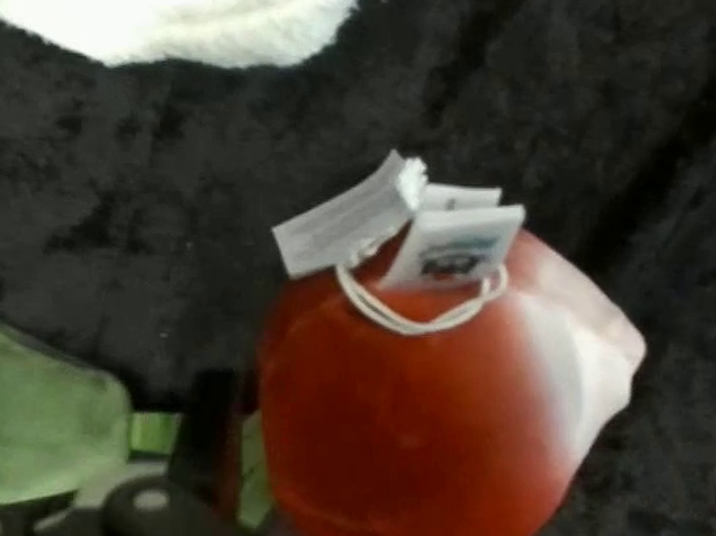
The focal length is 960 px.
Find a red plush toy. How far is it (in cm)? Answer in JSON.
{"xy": [394, 438], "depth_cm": 17.1}
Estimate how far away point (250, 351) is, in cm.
23.7
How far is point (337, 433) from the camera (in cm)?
17.5
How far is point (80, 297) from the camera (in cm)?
22.9
